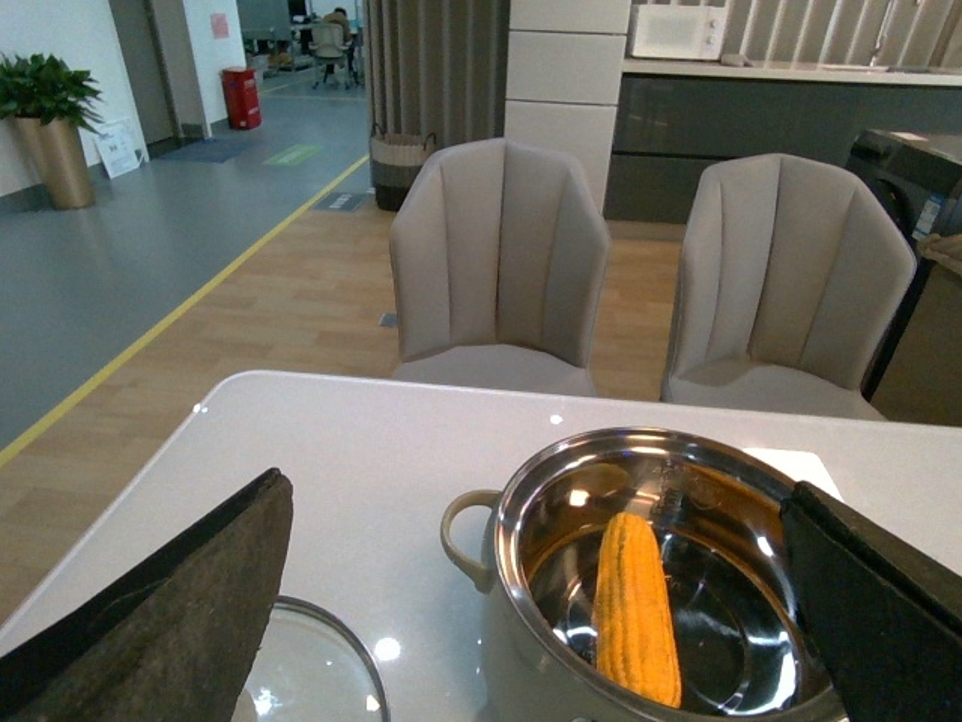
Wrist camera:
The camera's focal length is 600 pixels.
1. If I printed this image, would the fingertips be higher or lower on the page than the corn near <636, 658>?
Higher
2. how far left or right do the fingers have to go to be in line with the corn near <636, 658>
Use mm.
Right 84 millimeters
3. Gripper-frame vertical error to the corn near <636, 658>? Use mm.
Down 255 millimeters
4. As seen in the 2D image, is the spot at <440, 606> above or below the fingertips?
Below
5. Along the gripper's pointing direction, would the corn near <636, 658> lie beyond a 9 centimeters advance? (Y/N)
Y
